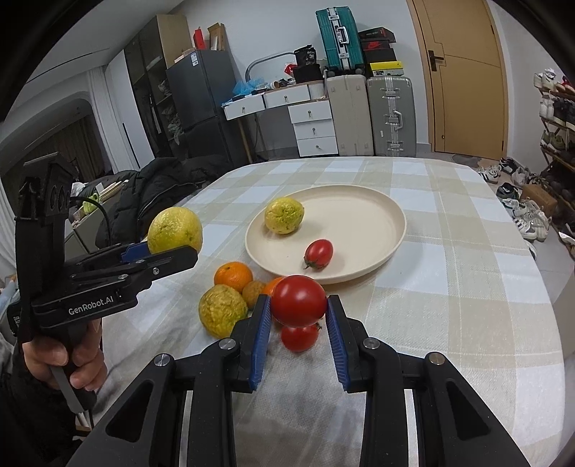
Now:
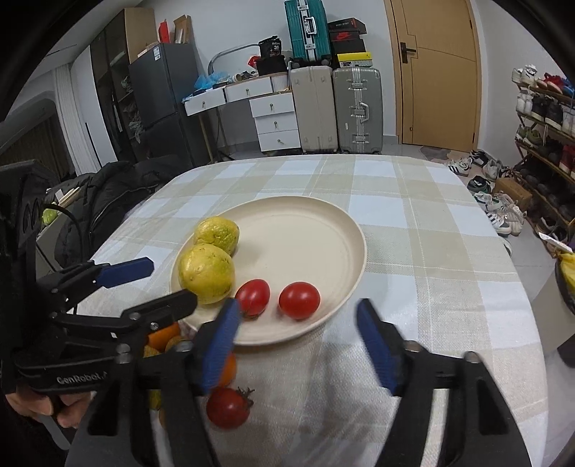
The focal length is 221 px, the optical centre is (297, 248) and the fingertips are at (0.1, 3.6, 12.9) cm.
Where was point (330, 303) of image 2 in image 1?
[379, 258]
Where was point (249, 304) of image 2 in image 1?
[317, 256]
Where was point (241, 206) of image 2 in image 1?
[301, 191]
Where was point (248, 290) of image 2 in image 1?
[316, 246]
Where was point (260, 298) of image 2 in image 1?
[326, 253]
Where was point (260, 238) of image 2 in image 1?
[320, 216]
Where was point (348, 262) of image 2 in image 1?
[392, 233]
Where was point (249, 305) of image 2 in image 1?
[318, 257]
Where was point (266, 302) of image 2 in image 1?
[330, 257]
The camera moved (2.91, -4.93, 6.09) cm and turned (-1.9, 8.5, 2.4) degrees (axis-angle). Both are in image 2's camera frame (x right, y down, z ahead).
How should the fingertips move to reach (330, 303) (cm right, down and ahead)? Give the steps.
In image 1: (379, 258)
Lens distortion: small
Corrected for the turn = (379, 258) rotated by (1.9, -8.5, -2.4) degrees = (344, 248)
Shift in y = 248 − 303 = -55 px
Pixels from centre = 248 − 248 = 0 px
Depth = (focal length × move down − pixels from centre × move ahead) ÷ shift = (221 × (-4.93) − 0 × 6.09) ÷ (-55) = (-1089.53 − 0) ÷ (-55) = -1089.53 ÷ (-55) = 19.8 cm
Right of the camera = (x − centre x) × depth ÷ focal length = (330 − 297) × 19.8 ÷ 221 = 3.0 cm
Down from the camera = (y − centre y) × depth ÷ focal length = (303 − 248) × 19.8 ÷ 221 = 4.9 cm
Offset = (right, down, depth) − fingertips = (3.0, 4.9, 19.8) − (0.1, 3.6, 12.9) = (2.9, 1.3, 6.9) cm
Between the fingers? no
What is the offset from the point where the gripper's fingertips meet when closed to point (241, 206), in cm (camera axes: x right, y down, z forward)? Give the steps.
In image 1: (301, 191)
Lens distortion: too large to triangulate
Depth by eye ≈ 32.1 cm
Right of the camera ≈ -8.5 cm
Down from the camera ≈ -6.4 cm
Offset = (right, down, depth) − fingertips = (-8.5, -6.4, 32.1) − (0.1, 3.6, 12.9) = (-8.6, -10.0, 19.2) cm
Between the fingers? no
